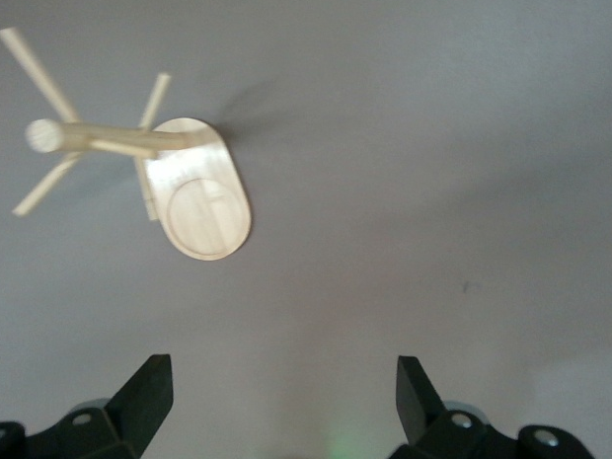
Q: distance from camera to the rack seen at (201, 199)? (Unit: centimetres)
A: about 58.4 centimetres
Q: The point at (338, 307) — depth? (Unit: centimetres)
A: about 61.9 centimetres
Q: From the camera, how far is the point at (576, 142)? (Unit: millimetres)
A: about 553 millimetres
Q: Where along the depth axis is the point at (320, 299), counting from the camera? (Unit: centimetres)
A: about 61.8 centimetres
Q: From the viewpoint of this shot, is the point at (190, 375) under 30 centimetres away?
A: no
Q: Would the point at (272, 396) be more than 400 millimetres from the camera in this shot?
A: yes
